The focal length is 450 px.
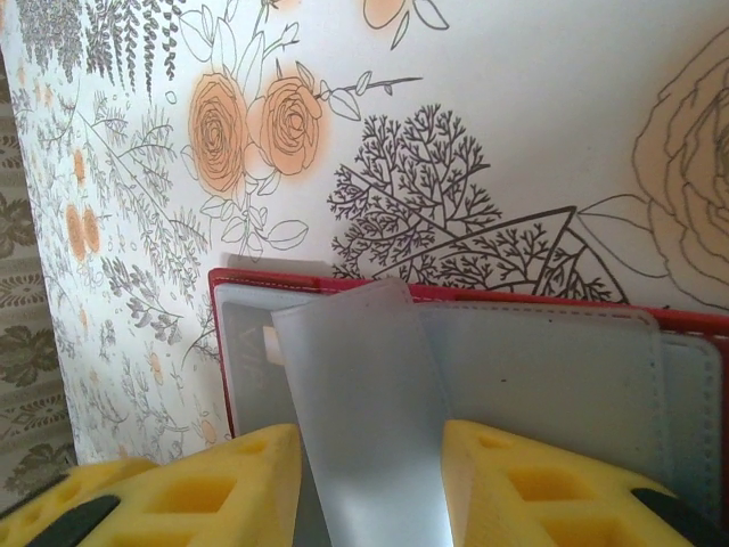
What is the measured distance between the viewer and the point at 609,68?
0.07 meters

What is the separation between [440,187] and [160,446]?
240 millimetres

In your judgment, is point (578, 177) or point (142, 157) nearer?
point (578, 177)

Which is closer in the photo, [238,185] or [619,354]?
[619,354]

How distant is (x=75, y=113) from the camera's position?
0.26 m

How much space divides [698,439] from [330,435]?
0.07 metres

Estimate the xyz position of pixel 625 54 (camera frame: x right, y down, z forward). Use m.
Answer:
(0.038, -0.032, 0.065)

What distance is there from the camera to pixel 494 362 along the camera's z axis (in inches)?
3.31

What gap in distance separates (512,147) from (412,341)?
4.2cm

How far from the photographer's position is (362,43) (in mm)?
99

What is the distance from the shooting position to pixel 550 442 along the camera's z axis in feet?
0.26

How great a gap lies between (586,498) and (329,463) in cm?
5.5

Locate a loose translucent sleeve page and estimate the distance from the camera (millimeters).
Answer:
(365, 388), 95 millimeters

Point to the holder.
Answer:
(570, 299)

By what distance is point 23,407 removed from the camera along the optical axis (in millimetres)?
481

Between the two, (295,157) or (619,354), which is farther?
(295,157)

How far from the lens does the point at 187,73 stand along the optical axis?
15.7 cm

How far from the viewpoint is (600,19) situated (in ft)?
0.22

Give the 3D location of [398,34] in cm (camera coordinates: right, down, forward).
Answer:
(0.6, -5.0, 9.2)
